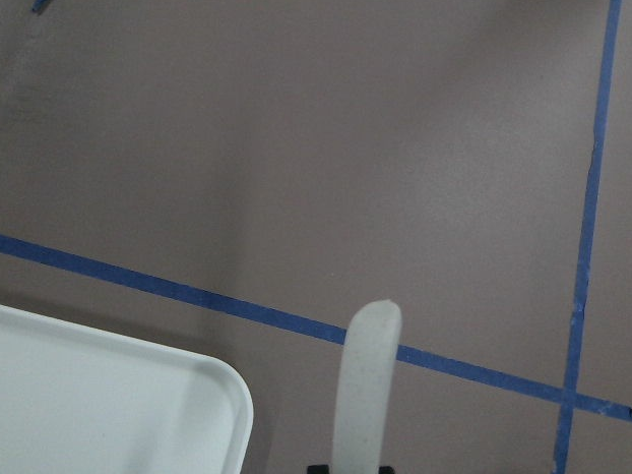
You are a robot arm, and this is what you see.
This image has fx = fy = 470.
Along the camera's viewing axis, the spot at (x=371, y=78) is 0.33 m out.
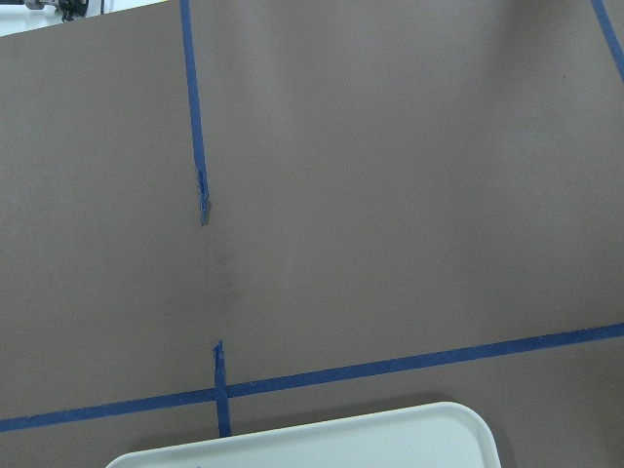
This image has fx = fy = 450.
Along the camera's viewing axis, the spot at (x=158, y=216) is 0.42 m out.
